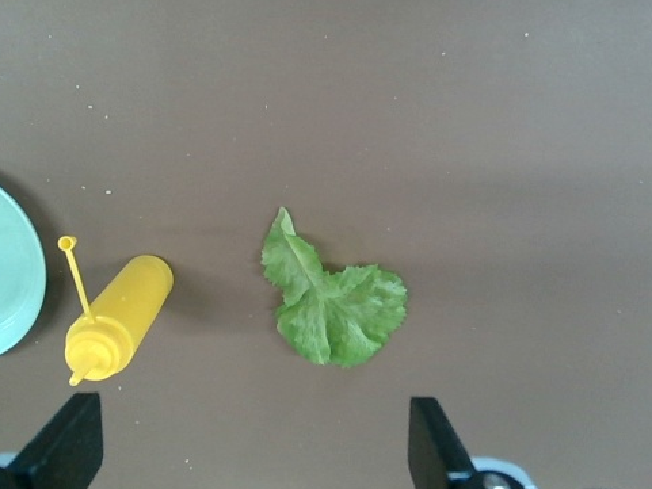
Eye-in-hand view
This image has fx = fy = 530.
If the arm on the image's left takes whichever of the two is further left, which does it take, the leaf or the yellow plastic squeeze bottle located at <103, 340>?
the yellow plastic squeeze bottle
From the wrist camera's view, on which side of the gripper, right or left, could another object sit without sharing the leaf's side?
left
